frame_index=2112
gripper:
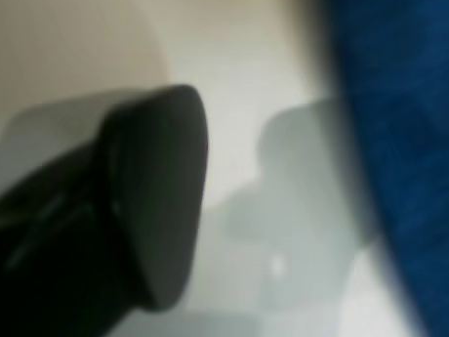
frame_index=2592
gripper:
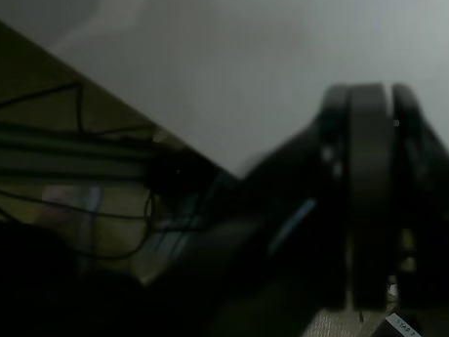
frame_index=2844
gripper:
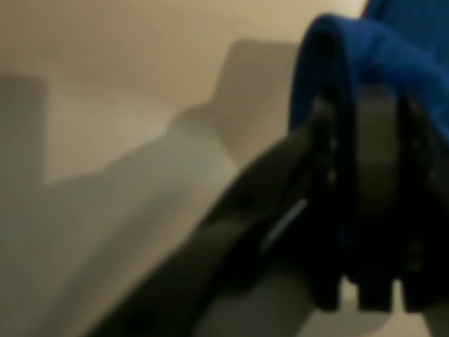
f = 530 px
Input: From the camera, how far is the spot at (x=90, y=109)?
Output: 156 millimeters
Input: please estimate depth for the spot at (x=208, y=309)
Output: 67 millimeters
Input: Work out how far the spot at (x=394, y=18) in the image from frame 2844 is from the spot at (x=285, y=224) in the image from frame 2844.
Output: 86 millimeters
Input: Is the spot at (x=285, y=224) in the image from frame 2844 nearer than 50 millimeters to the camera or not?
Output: no
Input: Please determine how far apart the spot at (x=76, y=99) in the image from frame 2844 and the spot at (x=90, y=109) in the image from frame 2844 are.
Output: 4 millimeters
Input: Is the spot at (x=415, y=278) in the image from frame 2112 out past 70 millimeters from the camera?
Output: yes
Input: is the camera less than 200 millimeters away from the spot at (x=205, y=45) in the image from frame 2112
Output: yes
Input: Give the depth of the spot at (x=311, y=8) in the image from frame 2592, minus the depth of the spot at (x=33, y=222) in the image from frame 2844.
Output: 44 millimeters
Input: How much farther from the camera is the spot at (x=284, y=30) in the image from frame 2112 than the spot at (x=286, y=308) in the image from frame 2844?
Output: 51 millimeters
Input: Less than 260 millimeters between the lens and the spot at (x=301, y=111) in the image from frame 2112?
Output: yes
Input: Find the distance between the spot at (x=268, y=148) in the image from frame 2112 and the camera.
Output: 143 millimeters
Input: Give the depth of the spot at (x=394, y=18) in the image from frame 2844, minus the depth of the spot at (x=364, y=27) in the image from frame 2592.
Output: -59 millimeters
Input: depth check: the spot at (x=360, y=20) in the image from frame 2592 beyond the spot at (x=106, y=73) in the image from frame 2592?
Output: no
